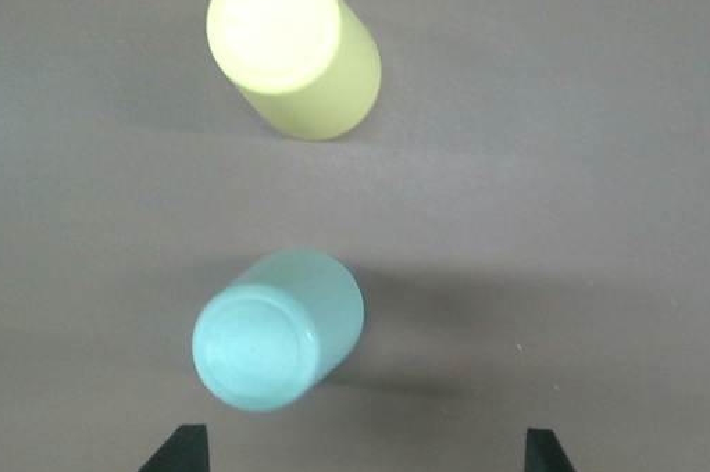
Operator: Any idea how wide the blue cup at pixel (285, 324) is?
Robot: 5.7cm
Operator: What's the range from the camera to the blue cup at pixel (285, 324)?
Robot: 22.8cm
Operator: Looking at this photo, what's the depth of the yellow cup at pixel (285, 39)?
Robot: 21.9cm
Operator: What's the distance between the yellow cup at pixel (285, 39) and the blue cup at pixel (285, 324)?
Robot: 11.8cm
